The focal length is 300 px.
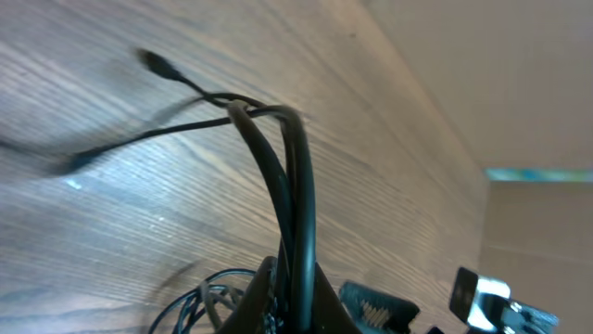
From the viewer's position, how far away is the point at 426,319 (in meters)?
0.657

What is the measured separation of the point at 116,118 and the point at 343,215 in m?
0.337

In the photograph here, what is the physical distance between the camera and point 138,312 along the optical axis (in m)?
0.280

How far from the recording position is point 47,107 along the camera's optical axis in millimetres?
239

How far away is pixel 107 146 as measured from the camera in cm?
26.6

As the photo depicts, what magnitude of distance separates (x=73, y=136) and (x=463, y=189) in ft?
2.798

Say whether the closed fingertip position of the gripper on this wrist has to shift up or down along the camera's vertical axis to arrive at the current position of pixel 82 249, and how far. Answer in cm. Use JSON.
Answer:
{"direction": "down", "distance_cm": 3.6}

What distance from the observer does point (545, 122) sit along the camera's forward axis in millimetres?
664

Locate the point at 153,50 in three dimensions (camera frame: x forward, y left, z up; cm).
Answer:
(29.4, 14.2, 11.5)

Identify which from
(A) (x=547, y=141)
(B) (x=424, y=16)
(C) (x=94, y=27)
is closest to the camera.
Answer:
(C) (x=94, y=27)

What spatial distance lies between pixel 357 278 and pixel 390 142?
25.6cm

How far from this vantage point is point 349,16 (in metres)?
0.500

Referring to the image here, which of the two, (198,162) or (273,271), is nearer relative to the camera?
(273,271)

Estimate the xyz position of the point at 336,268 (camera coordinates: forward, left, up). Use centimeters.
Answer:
(46.5, -6.1, -15.6)

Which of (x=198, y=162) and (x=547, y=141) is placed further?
(x=547, y=141)

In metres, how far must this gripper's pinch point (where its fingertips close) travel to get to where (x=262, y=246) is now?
0.290

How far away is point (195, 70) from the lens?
32.2 centimetres

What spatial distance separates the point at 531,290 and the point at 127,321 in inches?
35.74

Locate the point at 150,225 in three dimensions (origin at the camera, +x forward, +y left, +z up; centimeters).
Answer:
(28.9, 14.2, -5.6)

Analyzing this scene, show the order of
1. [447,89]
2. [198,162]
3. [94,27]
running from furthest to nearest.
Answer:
[447,89] > [198,162] > [94,27]

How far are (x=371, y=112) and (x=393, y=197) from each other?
0.168m

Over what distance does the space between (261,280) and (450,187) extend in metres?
0.787

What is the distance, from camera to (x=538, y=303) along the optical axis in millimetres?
737

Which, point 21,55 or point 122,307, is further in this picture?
point 122,307

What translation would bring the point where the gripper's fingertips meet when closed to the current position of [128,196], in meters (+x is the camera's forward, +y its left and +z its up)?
(0.181, 0.155, 0.007)

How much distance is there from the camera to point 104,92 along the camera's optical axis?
26.6 centimetres

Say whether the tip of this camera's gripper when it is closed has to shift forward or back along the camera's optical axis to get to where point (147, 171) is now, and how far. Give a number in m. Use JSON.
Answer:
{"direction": "forward", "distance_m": 0.193}
